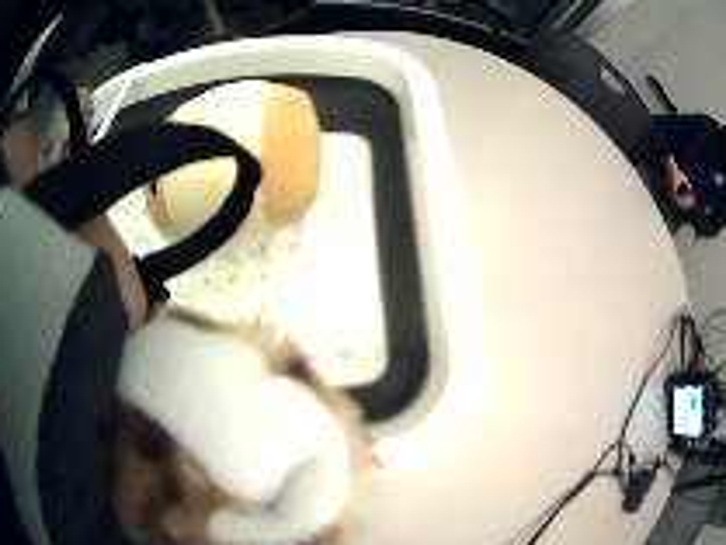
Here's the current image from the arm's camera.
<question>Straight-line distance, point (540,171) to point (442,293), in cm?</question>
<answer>39.1 cm</answer>
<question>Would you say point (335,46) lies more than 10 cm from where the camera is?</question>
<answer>Yes</answer>
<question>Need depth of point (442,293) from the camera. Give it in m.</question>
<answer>0.156 m</answer>
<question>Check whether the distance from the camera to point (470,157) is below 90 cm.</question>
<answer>Yes</answer>
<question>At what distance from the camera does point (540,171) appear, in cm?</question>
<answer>39.5 cm</answer>
